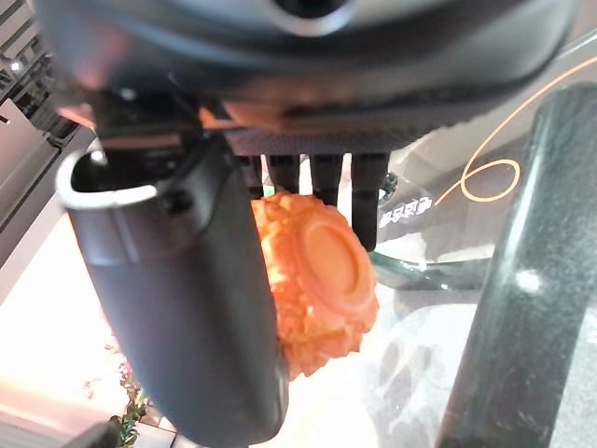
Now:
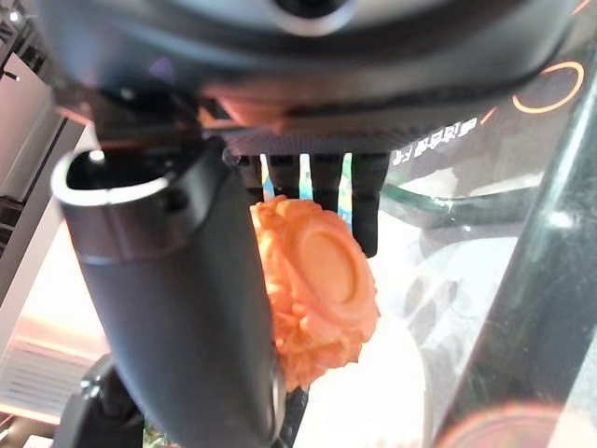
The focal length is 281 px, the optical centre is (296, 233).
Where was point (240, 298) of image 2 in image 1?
on the gripper
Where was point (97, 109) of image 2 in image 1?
on the gripper
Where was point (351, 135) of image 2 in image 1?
on the gripper
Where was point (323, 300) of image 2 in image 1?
moved
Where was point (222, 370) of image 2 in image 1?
on the gripper
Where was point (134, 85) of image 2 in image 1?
on the gripper
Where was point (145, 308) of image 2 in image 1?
moved
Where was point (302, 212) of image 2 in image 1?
moved
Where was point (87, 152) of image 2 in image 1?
on the gripper
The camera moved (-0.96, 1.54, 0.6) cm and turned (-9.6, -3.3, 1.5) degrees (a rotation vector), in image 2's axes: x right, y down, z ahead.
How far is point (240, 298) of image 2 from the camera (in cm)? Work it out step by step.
In image 1: it moves with the camera, so can't triangulate
Depth ~ 6.8 cm
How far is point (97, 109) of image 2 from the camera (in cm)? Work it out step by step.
In image 1: it moves with the camera, so can't triangulate
Depth ~ 5.1 cm
